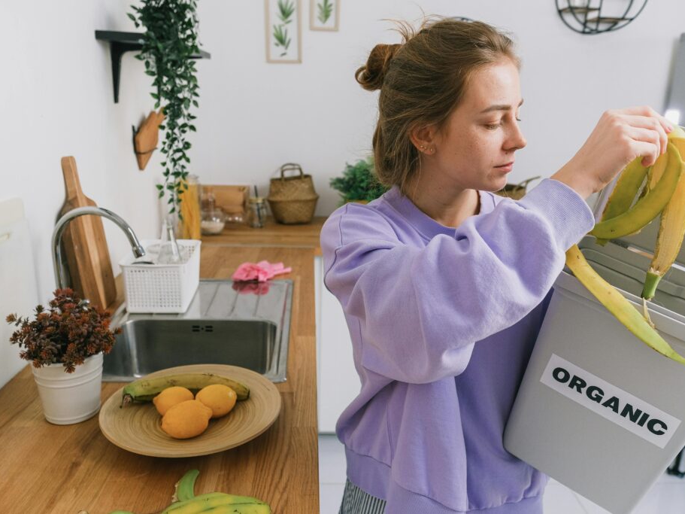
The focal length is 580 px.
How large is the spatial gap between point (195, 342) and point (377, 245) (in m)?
0.95

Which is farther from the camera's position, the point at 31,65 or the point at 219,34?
the point at 219,34

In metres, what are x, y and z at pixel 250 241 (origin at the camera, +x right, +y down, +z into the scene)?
(-0.37, -0.06, 2.34)

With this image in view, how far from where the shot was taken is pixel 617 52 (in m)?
2.66

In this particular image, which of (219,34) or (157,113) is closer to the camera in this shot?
(157,113)

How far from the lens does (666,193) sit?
2.12ft

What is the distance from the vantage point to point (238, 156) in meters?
2.65

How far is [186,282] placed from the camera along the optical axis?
61.6 inches

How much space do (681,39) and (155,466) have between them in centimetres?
282

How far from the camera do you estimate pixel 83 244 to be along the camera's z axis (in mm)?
1412

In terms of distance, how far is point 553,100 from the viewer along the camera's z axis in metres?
2.71

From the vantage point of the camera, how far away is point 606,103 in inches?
107

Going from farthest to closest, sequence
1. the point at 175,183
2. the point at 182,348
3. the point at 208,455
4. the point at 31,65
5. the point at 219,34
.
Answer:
the point at 219,34 → the point at 175,183 → the point at 182,348 → the point at 31,65 → the point at 208,455

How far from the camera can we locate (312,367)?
1.27m

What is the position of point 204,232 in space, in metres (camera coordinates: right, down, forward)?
(-0.57, -0.10, 2.40)

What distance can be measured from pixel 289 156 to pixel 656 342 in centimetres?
222

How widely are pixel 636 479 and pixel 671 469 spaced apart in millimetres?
2075

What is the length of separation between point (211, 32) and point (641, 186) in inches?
86.8

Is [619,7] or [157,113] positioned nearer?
[157,113]

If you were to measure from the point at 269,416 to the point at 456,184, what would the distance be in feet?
1.63

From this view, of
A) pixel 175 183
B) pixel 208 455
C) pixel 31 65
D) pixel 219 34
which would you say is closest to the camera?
pixel 208 455

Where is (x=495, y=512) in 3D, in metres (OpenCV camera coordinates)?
(0.23, 0.38, 0.87)

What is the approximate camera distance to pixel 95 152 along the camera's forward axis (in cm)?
159
